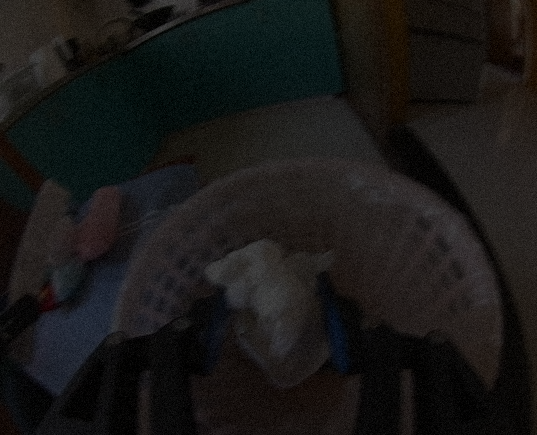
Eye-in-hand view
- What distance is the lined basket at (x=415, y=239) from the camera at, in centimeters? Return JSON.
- {"estimate_cm": 17.7}
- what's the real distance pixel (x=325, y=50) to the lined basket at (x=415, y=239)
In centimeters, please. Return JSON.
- {"estimate_cm": 138.9}
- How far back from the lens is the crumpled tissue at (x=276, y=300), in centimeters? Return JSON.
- {"estimate_cm": 9.4}
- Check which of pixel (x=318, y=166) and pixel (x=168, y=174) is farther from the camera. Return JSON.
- {"estimate": "pixel (x=168, y=174)"}
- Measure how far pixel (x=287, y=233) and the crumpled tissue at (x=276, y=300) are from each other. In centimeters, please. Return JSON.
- {"estimate_cm": 16.3}
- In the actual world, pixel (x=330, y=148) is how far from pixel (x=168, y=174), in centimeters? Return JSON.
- {"estimate_cm": 86.0}
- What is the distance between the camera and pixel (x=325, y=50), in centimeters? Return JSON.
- {"estimate_cm": 111.1}
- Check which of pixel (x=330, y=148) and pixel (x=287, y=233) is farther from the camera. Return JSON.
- {"estimate": "pixel (x=330, y=148)"}
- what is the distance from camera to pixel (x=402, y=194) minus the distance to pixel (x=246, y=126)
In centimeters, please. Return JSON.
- {"estimate_cm": -118.0}
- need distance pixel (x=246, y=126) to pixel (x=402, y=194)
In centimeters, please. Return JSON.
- {"estimate_cm": 131.7}
